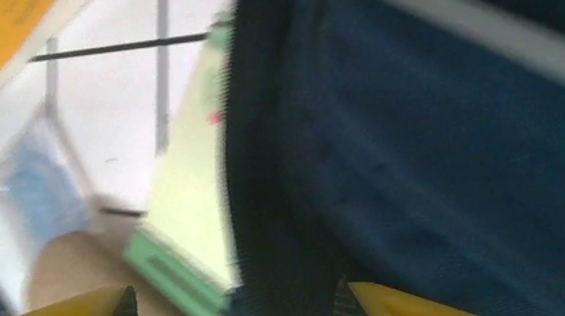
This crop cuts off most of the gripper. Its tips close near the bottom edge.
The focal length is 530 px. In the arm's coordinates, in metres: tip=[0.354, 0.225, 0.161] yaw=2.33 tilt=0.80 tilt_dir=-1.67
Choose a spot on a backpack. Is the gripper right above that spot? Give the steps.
Backpack: at (440, 113)
Going straight down, the gripper lands at: (416, 239)
Offset right in the image ≈ 0.012 m
Offset up in the image ≈ 0.043 m
Image right, in the arm's axes = (cos(yaw), sin(yaw)) = (cos(2.33), sin(2.33)) = (-0.688, 0.725)
Image up, in the arm's axes = (-sin(yaw), cos(yaw)) = (-0.725, -0.688)
Move = offset right · image right + offset up · image up = 0.012 · (-0.688, 0.725) + 0.043 · (-0.725, -0.688) = (-0.039, -0.021) m
Goal = tip + move = (0.354, 0.225) + (-0.039, -0.021) = (0.315, 0.204) m
Distance to move = √((-0.039)² + (-0.021)²) = 0.044 m
Lined up (within 0.02 m)? 0.044 ≥ 0.02, so no
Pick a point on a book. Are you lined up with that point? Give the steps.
Book: at (14, 6)
Going straight down, the gripper lands at: (416, 239)
Offset right in the image ≈ -0.258 m
Offset up in the image ≈ 0.142 m
Image right, in the arm's axes = (cos(yaw), sin(yaw)) = (cos(2.33), sin(2.33)) = (-0.688, 0.725)
Image up, in the arm's axes = (-sin(yaw), cos(yaw)) = (-0.725, -0.688)
Move = offset right · image right + offset up · image up = -0.258 · (-0.688, 0.725) + 0.142 · (-0.725, -0.688) = (0.075, -0.285) m
Goal = tip + move = (0.354, 0.225) + (0.075, -0.285) = (0.429, -0.060) m
Distance to move = √(0.075² + (-0.285)²) = 0.295 m
Lined up (within 0.02 m)? 0.295 ≥ 0.02, so no
